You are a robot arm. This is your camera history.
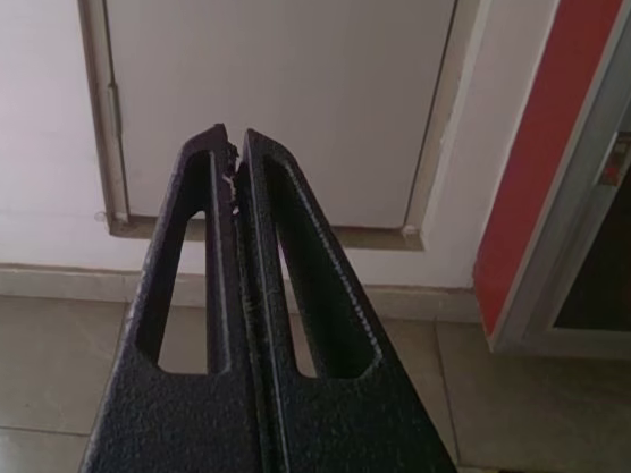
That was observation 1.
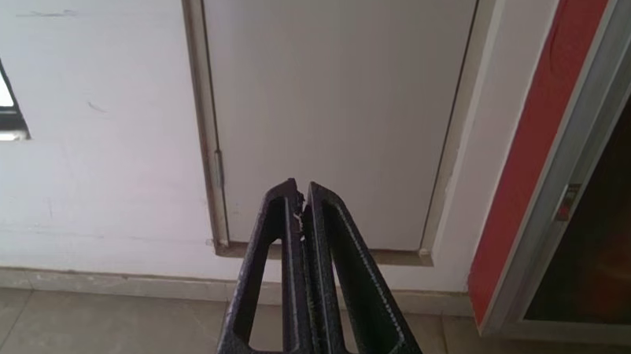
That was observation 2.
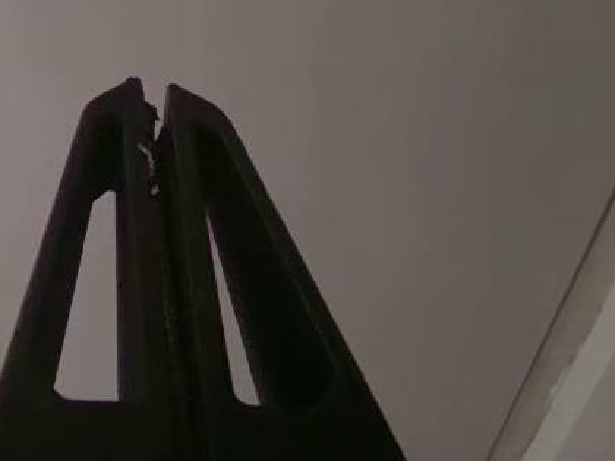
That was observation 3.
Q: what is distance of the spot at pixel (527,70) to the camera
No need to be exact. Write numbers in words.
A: six hundred eighty-nine millimetres
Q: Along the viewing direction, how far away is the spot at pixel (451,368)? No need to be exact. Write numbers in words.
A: nine hundred twenty-six millimetres
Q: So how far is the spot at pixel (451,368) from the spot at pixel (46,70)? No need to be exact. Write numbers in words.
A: four hundred seventy-one millimetres
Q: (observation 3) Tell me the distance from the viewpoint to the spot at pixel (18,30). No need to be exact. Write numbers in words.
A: six hundred twenty-nine millimetres
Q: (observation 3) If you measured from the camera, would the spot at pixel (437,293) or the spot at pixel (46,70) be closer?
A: the spot at pixel (46,70)
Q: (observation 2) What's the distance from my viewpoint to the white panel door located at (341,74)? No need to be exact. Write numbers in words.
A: one thousand sixty-three millimetres
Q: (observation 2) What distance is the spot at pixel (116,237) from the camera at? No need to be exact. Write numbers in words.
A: one thousand three hundred ten millimetres
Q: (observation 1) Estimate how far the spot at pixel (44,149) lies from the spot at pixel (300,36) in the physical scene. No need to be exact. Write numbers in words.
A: four hundred sixty-three millimetres
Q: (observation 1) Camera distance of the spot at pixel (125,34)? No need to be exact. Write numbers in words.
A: one thousand seventy-two millimetres
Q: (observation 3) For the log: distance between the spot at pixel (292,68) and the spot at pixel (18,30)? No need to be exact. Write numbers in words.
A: one hundred ninety-one millimetres
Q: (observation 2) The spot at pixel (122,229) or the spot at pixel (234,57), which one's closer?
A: the spot at pixel (234,57)
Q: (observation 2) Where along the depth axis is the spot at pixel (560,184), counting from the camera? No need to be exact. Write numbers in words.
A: nine hundred thirty-nine millimetres
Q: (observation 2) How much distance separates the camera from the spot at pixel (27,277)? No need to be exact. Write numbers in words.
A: one thousand four hundred three millimetres
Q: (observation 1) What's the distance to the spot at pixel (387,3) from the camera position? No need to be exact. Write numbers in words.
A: one thousand sixty-one millimetres
